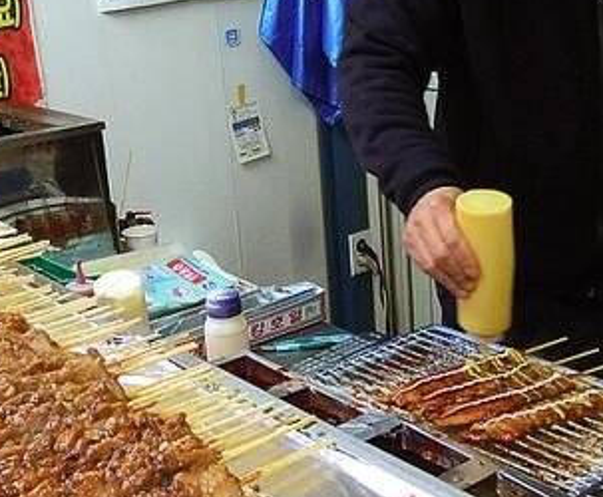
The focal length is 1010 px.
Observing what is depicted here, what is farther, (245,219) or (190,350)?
(245,219)

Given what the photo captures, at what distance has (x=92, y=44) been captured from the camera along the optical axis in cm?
413

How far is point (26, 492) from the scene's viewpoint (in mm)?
1506

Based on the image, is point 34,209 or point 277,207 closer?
point 34,209

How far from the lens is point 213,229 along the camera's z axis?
4.72 meters

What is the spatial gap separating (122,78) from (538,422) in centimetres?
290

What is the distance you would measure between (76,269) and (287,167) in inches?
82.7

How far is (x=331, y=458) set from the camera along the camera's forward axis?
160 centimetres

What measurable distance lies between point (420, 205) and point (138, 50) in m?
2.76

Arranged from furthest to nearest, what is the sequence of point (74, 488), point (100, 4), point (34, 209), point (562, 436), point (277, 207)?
point (277, 207)
point (100, 4)
point (34, 209)
point (562, 436)
point (74, 488)

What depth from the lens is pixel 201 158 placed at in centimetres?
458

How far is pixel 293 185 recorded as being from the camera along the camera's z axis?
494 cm

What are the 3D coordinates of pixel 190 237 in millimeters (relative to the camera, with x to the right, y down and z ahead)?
(-514, -51, 4635)

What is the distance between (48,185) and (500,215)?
2145mm

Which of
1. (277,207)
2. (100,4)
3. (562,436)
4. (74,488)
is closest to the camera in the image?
(74,488)

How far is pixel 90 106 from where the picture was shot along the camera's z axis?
13.7 feet

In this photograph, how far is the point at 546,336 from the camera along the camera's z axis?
92.2 inches

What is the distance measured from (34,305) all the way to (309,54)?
2.62m

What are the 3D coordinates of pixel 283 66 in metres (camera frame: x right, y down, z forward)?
(-0.08, -0.85, 4.69)

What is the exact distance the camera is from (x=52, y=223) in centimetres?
345

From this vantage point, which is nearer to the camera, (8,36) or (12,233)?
(12,233)

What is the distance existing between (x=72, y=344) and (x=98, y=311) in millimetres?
179

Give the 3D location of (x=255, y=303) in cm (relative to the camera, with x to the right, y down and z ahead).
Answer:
(-14, 17, 305)
